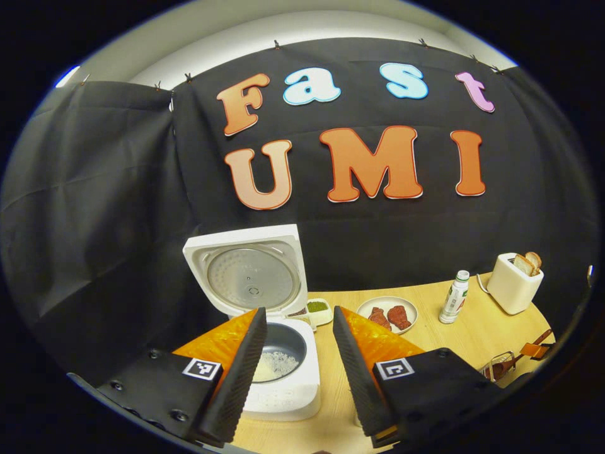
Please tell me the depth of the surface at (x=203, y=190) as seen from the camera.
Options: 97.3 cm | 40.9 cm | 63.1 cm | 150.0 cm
97.3 cm
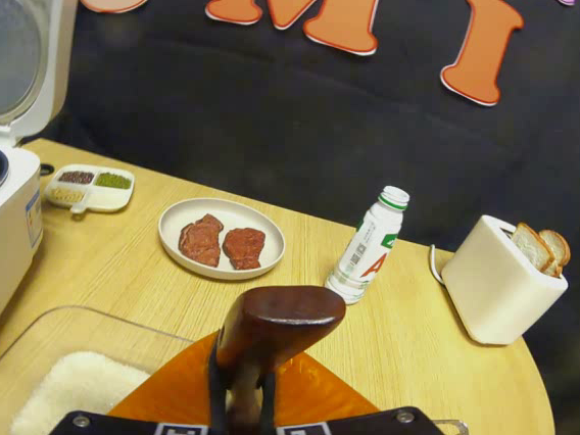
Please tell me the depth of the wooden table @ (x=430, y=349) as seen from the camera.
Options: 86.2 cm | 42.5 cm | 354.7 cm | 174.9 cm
42.5 cm
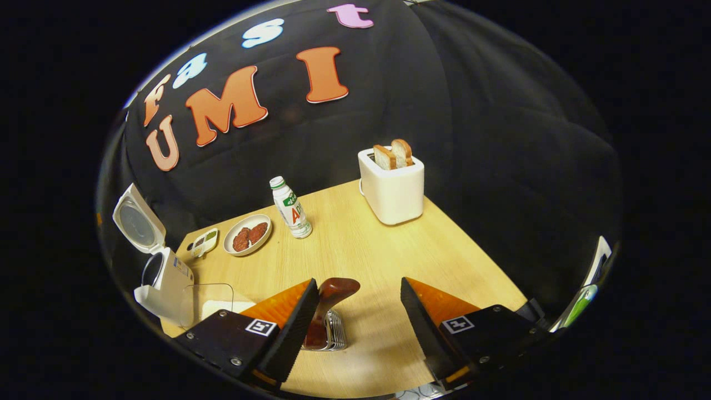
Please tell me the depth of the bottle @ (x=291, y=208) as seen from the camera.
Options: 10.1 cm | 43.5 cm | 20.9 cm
43.5 cm
